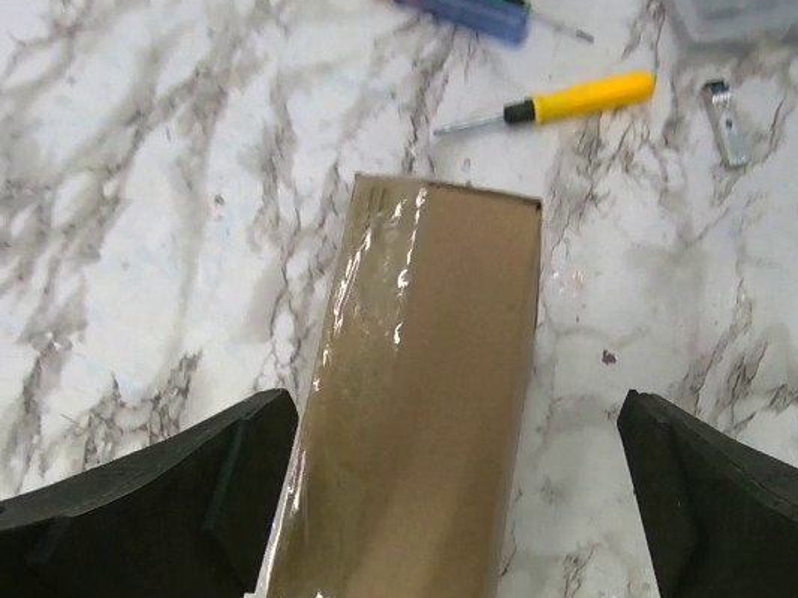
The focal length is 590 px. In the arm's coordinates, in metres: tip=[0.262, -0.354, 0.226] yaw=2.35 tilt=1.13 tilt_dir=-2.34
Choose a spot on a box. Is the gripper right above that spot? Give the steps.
Box: at (384, 568)
Spot straight below the gripper: (464, 417)
Offset right in the picture ≈ -0.022 m
Offset up in the picture ≈ -0.041 m
Picture right, in the arm's axes = (cos(yaw), sin(yaw)) = (cos(2.35), sin(2.35)) = (-0.703, 0.711)
Picture up, in the arm's axes = (-sin(yaw), cos(yaw)) = (-0.711, -0.703)
Move = offset right · picture right + offset up · picture up = -0.022 · (-0.703, 0.711) + (-0.041) · (-0.711, -0.703) = (0.045, 0.013) m
Target = tip + move = (0.262, -0.354) + (0.045, 0.013) = (0.307, -0.341) m
Length of the move = √(0.045² + 0.013²) = 0.047 m
Lined up (within 0.02 m)? 0.047 ≥ 0.02, so no
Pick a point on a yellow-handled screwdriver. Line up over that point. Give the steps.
Yellow-handled screwdriver: at (626, 89)
Spot straight below the gripper: (464, 417)
Offset right in the picture ≈ 0.091 m
Offset up in the picture ≈ 0.230 m
Picture right, in the arm's axes = (cos(yaw), sin(yaw)) = (cos(2.35), sin(2.35)) = (-0.703, 0.711)
Picture up, in the arm's axes = (-sin(yaw), cos(yaw)) = (-0.711, -0.703)
Move = offset right · picture right + offset up · picture up = 0.091 · (-0.703, 0.711) + 0.230 · (-0.711, -0.703) = (-0.228, -0.097) m
Target = tip + move = (0.262, -0.354) + (-0.228, -0.097) = (0.034, -0.451) m
Length of the move = √((-0.228)² + (-0.097)²) = 0.248 m
Lined up before moving (within 0.02 m)? 0.248 ≥ 0.02, so no
